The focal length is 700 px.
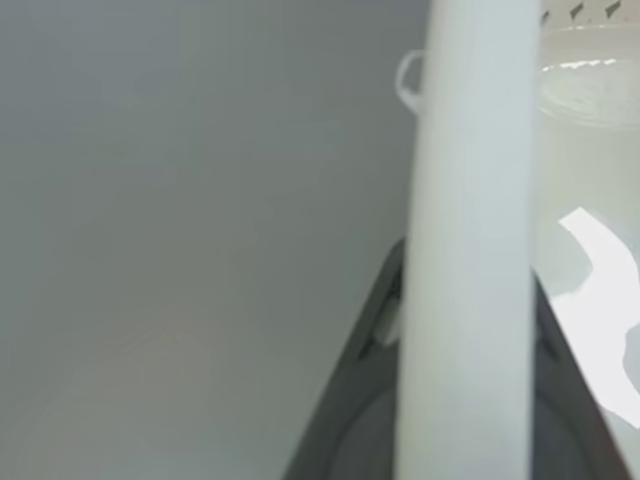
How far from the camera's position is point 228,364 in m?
0.231

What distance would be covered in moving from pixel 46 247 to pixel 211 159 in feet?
0.192

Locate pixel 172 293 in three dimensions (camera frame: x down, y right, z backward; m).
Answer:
(0.017, -0.046, -0.232)

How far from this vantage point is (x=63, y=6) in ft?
0.766

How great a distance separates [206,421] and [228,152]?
8.7 centimetres

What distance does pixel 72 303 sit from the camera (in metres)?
0.233

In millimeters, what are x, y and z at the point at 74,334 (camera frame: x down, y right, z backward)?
(30, -76, -233)

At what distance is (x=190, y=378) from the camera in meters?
0.232

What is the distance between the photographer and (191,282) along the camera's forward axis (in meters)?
0.232

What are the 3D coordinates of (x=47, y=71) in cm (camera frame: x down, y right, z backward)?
(-5.4, -8.6, -23.4)

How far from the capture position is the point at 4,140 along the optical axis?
235 mm

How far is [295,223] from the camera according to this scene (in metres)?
0.230

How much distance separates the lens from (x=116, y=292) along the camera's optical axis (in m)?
0.233

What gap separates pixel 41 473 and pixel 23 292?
2.26 inches

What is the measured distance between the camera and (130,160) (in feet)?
0.762

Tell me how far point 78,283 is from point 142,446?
56 millimetres
